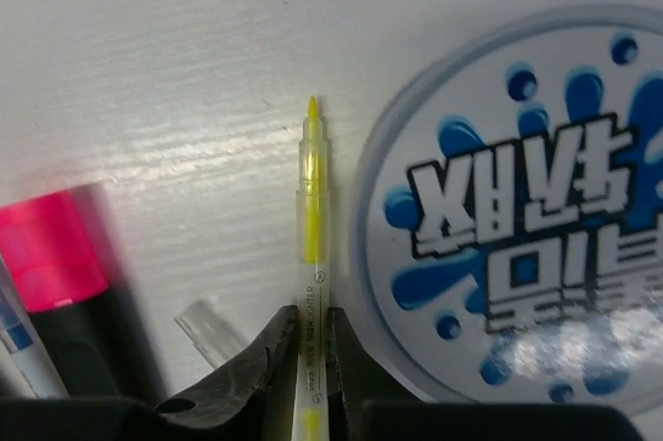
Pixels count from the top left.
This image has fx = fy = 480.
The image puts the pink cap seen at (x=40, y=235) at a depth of 0.137 m.
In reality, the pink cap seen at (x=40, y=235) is 0.026 m wide.
